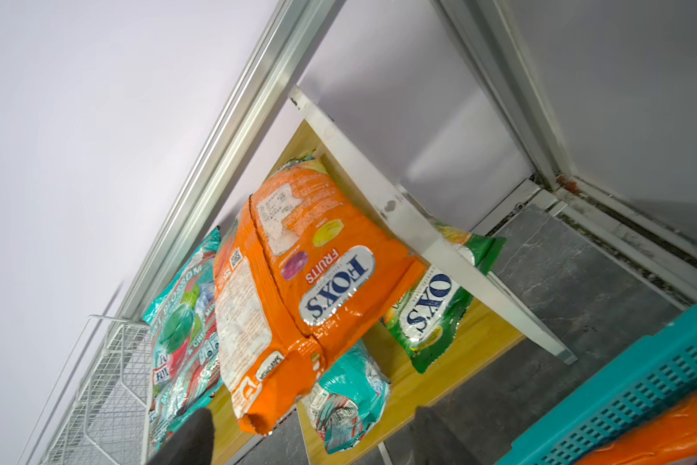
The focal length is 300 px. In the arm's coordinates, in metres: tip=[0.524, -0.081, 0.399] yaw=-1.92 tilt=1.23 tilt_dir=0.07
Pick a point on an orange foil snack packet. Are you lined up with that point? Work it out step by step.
Orange foil snack packet: pixel (312, 272)
Where the gripper would land if lowered straight down: (556, 441)
Gap right in the picture ≈ -0.013 m
Gap up in the picture ≈ 0.063 m
Picture right, in the arm's axes = (cos(yaw), sin(yaw)) = (cos(-1.92), sin(-1.92)) = (-0.342, -0.940)
Picture up, in the arm's axes = (-sin(yaw), cos(yaw)) = (0.940, -0.342)
Move = gap right * picture right + gap up * picture up = -0.013 * (-0.342, -0.940) + 0.063 * (0.940, -0.342) = (0.064, -0.009) m
Target = tip + move = (0.524, -0.081) + (0.064, -0.009) = (0.588, -0.090) m
Length of the move = sqrt(0.064^2 + (-0.009)^2) = 0.065 m
Lined up (within 0.02 m)? 0.065 >= 0.02, so no
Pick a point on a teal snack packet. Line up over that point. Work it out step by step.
Teal snack packet: pixel (344, 403)
Where the gripper would land if lowered straight down: (556, 441)
Gap right in the picture ≈ -0.167 m
Gap up in the picture ≈ 0.039 m
Picture right, in the arm's axes = (cos(yaw), sin(yaw)) = (cos(-1.92), sin(-1.92)) = (-0.342, -0.940)
Picture up, in the arm's axes = (-sin(yaw), cos(yaw)) = (0.940, -0.342)
Move = gap right * picture right + gap up * picture up = -0.167 * (-0.342, -0.940) + 0.039 * (0.940, -0.342) = (0.094, 0.144) m
Target = tip + move = (0.524, -0.081) + (0.094, 0.144) = (0.618, 0.063) m
Length of the move = sqrt(0.094^2 + 0.144^2) = 0.172 m
Already lined up (within 0.02 m)? 0.172 >= 0.02, so no
